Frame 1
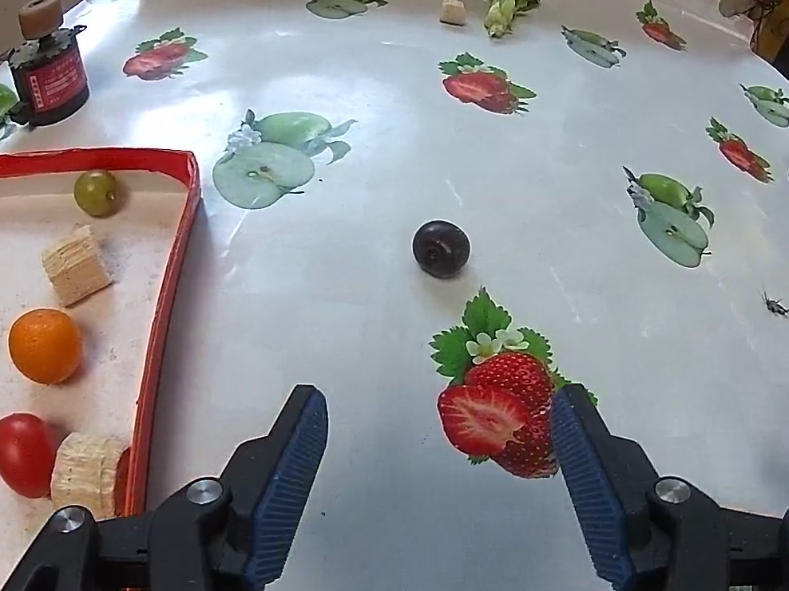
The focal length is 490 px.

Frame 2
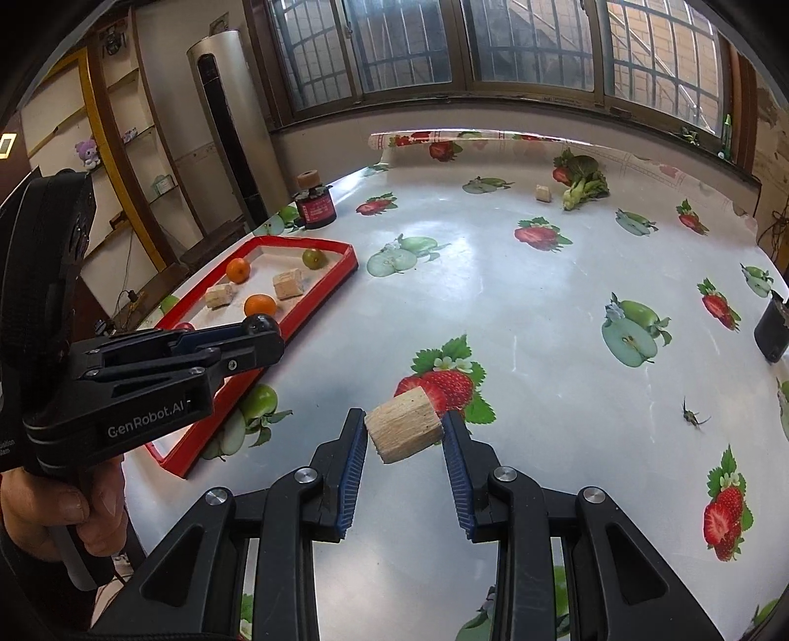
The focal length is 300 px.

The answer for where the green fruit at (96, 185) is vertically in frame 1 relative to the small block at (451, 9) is down.
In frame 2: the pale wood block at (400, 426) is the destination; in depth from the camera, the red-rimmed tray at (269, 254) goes closer
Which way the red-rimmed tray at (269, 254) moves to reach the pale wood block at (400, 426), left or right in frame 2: right.
